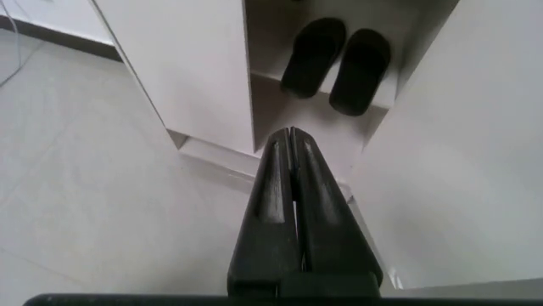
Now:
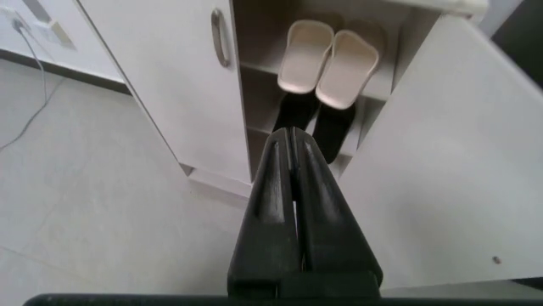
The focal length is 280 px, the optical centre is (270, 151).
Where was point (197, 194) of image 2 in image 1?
[189, 172]
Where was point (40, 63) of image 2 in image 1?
[14, 22]
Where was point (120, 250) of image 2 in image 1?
[93, 237]
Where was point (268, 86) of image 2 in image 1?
[277, 26]
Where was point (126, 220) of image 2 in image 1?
[104, 202]
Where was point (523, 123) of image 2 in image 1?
out of view
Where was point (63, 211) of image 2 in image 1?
[29, 190]
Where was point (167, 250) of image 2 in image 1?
[151, 238]
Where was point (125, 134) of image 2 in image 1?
[109, 104]
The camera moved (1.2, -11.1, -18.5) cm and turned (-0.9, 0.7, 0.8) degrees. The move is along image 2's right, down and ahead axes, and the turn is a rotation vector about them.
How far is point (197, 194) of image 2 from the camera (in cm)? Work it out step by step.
In image 1: (189, 172)
Lens distortion: small
Without the rotation = (189, 172) rotated by (0.9, -0.7, -0.8) degrees = (186, 169)
Disparity in y = 169 - 194 = -25 px
Pixels from centre = 169 - 151 = 18 px
Depth = (focal length * move down - pixels from centre * move ahead) / disparity = (280 * (-11.1) - 18 * (-18.5)) / (-25) = (-3108 - (-333)) / (-25) = -2775 / (-25) = 111.0 cm
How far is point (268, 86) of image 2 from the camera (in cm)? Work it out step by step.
In image 1: (277, 26)
Lens distortion: small
Without the rotation = (277, 26) rotated by (0.9, -0.7, -0.8) degrees = (272, 21)
Disparity in y = 21 - 86 = -65 px
Pixels from centre = 21 - 151 = -130 px
Depth = (focal length * move down - pixels from centre * move ahead) / disparity = (280 * (-11.1) - (-130) * (-18.5)) / (-65) = (-3108 - 2405) / (-65) = -5513 / (-65) = 84.8 cm
